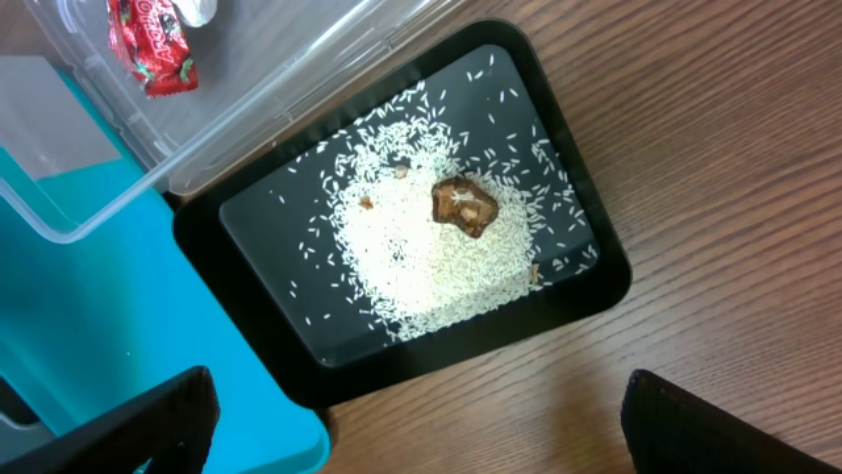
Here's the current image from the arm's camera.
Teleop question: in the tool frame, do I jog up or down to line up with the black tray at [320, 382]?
down
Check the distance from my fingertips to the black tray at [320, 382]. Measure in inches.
11.4 inches
